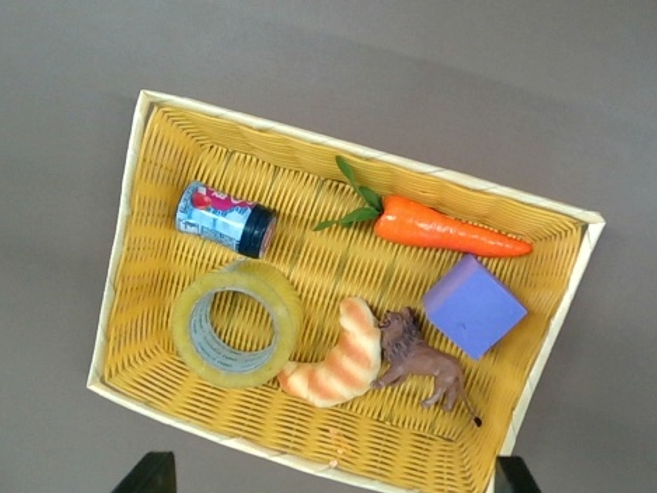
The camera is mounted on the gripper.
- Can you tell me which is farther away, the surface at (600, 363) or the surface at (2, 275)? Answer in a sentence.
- Of the surface at (600, 363) and the surface at (2, 275), the more remote from the camera is the surface at (2, 275).
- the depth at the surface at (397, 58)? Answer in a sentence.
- The distance from the camera to the surface at (397, 58) is 48.2 cm.
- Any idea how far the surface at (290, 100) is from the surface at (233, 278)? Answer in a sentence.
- The real-world distance between the surface at (290, 100) and the surface at (233, 278) is approximately 16.9 cm.
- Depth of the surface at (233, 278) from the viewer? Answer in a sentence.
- The depth of the surface at (233, 278) is 47.9 cm.
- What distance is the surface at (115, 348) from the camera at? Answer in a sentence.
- The depth of the surface at (115, 348) is 52.3 cm.
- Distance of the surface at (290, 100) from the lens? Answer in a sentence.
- The camera is separated from the surface at (290, 100) by 50.2 cm.
